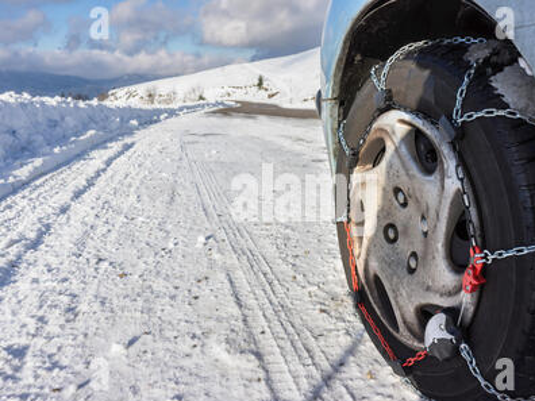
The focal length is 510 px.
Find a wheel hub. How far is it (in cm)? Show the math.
Position in the image: (410, 224)
Edges: (399, 111), (420, 346)
Size in the image = sqrt((420 - 399)^2 + (346 - 111)^2) = 236 px
Actual size ≈ 45.2 cm
Distance = focal length * actual size / size in the image = 510 * 45.2 / 236 = 97.7 cm
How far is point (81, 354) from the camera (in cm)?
115.8
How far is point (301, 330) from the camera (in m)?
1.265
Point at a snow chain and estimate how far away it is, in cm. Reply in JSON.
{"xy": [476, 250], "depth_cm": 81.0}
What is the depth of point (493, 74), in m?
0.825
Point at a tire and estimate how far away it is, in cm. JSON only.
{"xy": [508, 219], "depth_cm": 77.5}
